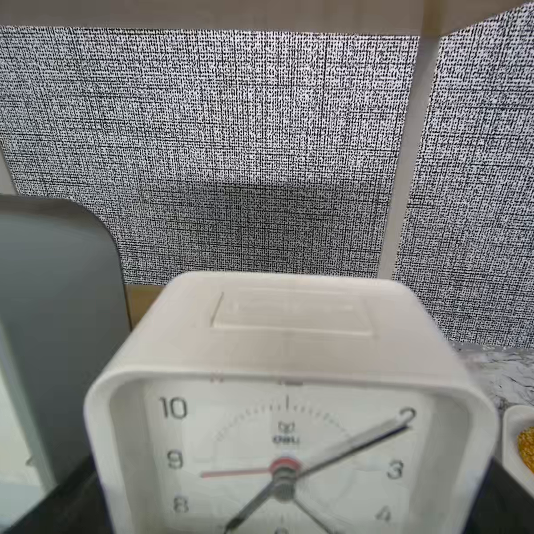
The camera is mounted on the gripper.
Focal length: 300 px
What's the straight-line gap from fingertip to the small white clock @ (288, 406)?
3.7 cm.

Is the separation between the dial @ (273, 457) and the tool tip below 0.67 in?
No.

